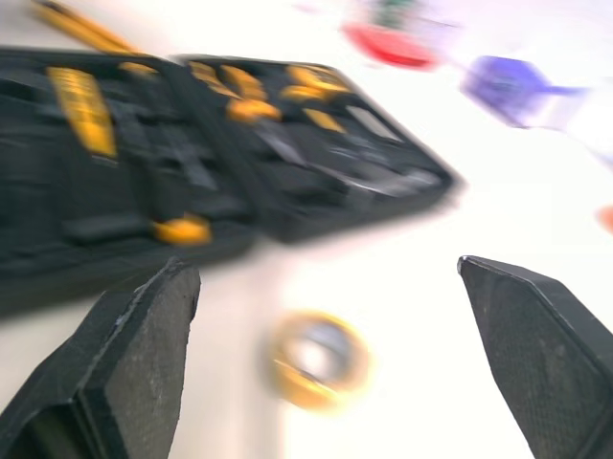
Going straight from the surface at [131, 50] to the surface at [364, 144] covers 249mm.
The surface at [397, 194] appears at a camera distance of 282mm.
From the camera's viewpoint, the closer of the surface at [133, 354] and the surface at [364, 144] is the surface at [133, 354].
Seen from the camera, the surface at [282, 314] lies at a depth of 192mm.
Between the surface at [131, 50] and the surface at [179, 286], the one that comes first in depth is the surface at [179, 286].
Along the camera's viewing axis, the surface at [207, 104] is 297mm out.
